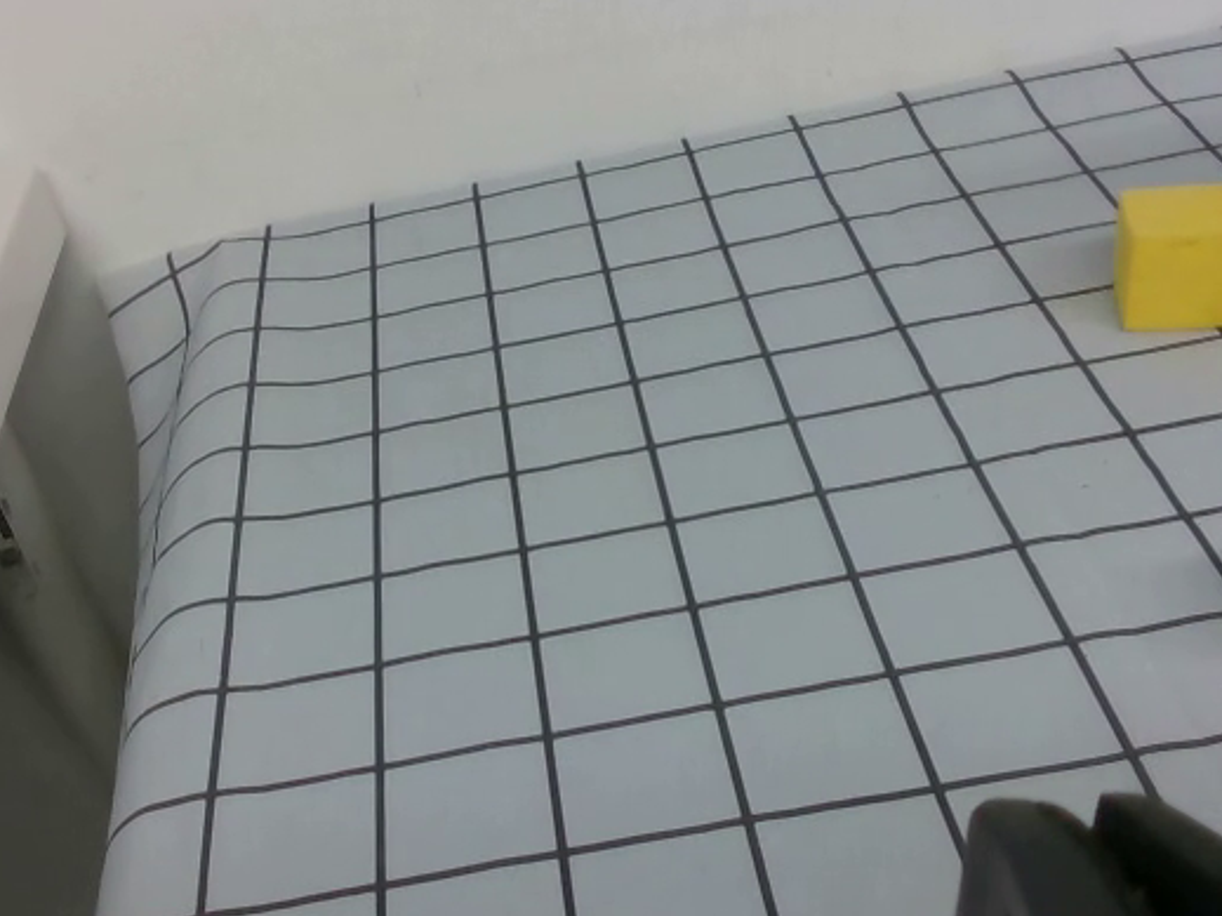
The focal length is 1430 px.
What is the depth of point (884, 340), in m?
0.53
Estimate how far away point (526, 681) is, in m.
0.43
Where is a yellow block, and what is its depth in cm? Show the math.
Pixel: (1180, 255)
Edges: (1181, 184), (1181, 330)
Size in the image = 330 - 184 = 146 px
Physical size ~ 5.1 cm
Depth = focal length * physical size / size in the image = 1430 * 5.1 / 146 = 50.0 cm
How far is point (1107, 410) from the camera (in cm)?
47.7
